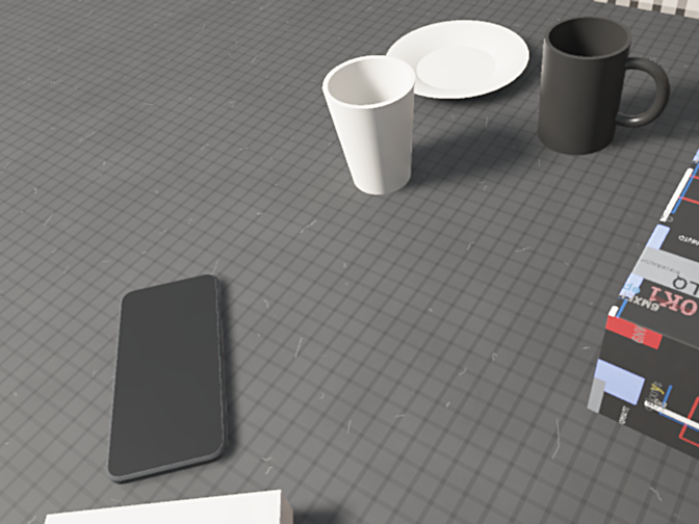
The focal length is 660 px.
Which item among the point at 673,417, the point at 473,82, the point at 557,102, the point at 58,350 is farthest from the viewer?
the point at 473,82

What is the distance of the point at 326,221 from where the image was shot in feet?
1.81

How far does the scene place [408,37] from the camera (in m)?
0.70

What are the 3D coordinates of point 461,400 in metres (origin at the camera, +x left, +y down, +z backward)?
(-0.071, 0.089, -0.421)

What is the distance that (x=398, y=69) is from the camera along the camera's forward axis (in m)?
0.53

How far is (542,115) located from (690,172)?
0.615 feet

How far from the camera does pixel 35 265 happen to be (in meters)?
0.56

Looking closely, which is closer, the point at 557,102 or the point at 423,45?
the point at 557,102

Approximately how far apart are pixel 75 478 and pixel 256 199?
10.41 inches

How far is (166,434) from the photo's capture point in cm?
42.7

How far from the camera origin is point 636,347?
339mm

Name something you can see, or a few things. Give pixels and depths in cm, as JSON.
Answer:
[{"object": "mug", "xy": [590, 84], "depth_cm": 51.0}, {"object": "phone", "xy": [169, 381], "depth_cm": 45.5}, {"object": "plate", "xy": [461, 57], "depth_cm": 68.2}]

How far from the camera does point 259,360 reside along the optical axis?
0.47 meters

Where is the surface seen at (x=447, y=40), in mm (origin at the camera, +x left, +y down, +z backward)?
(-105, -236, -701)

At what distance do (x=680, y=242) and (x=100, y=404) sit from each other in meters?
0.38

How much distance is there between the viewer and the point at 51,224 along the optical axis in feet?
1.97

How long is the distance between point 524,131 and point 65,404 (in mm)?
434

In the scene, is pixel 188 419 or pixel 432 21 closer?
pixel 188 419
